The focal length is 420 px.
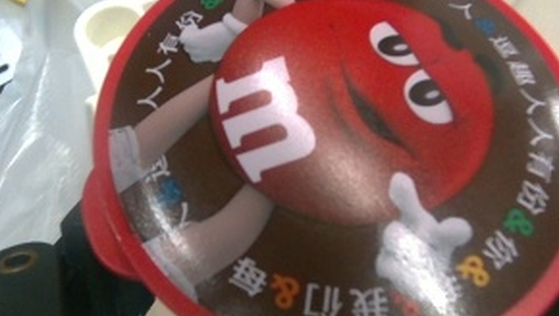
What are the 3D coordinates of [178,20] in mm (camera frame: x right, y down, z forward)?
(-19, -26, 78)

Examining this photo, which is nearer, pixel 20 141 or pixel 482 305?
pixel 482 305

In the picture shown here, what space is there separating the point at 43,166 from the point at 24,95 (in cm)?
2.7

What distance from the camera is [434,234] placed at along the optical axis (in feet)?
0.20

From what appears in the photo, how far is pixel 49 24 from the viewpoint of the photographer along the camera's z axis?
13.7cm

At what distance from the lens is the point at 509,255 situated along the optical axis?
60 millimetres

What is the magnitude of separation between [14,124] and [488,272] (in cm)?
13.0

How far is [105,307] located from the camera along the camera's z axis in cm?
6.8

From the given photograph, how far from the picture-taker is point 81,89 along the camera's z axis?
0.417 feet

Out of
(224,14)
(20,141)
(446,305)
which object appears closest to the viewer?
(446,305)

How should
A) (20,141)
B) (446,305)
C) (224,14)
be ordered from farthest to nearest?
(20,141), (224,14), (446,305)

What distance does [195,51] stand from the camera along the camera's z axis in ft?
0.25

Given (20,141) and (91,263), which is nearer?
(91,263)

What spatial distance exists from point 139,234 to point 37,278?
18 mm

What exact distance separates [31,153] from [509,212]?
0.12 meters

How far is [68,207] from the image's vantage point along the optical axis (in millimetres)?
115

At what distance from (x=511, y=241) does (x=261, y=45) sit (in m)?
0.05

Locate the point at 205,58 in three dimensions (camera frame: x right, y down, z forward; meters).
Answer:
(-0.013, -0.018, 0.075)

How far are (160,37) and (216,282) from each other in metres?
0.05

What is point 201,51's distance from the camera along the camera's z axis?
7.5 cm

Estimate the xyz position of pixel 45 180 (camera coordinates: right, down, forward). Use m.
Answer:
(-0.064, 0.006, 0.114)

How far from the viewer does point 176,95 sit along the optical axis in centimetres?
7.1
